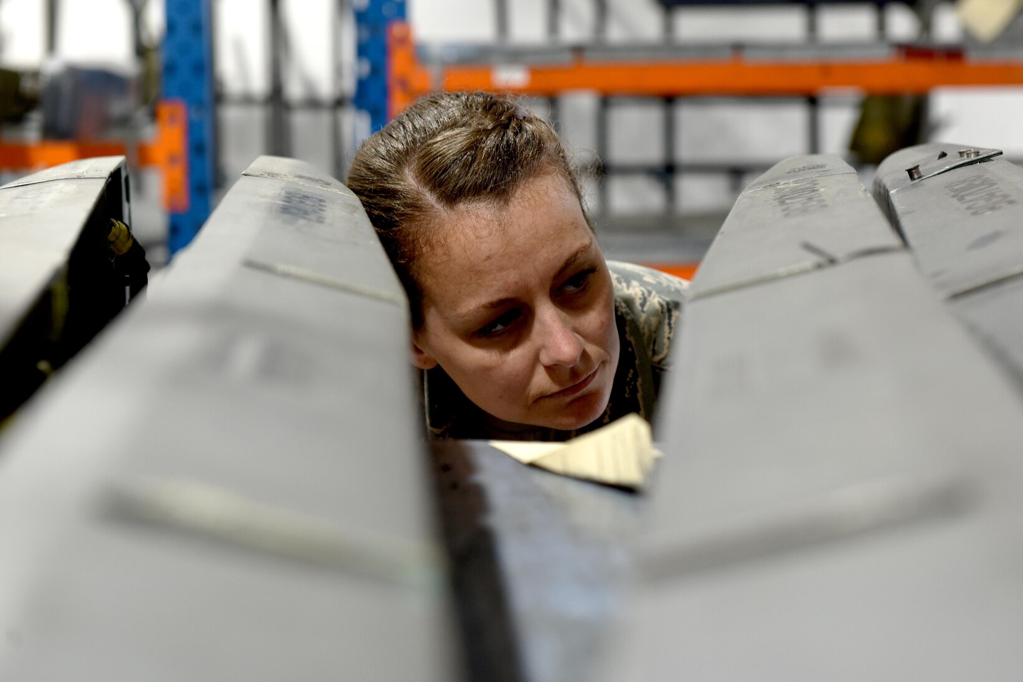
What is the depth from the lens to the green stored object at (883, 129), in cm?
313.1
